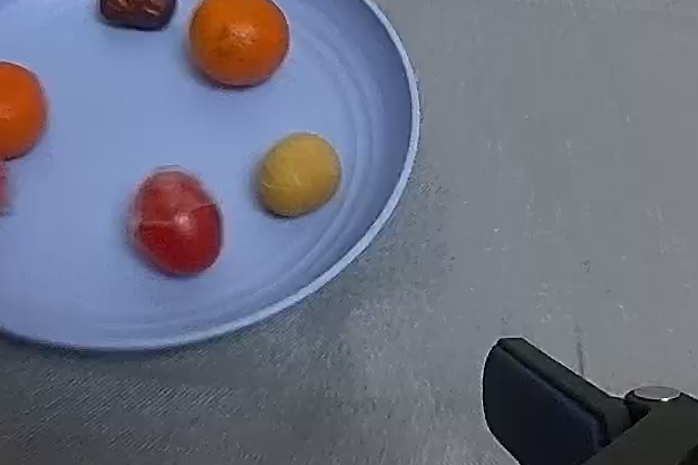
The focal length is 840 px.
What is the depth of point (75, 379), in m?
0.253
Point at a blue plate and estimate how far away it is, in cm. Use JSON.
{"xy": [56, 271], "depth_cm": 27.4}
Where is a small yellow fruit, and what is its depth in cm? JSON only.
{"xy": [298, 175], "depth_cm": 27.5}
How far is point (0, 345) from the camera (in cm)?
26.0
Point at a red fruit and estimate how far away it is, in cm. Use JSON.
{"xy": [174, 221], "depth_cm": 25.8}
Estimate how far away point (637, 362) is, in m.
0.242
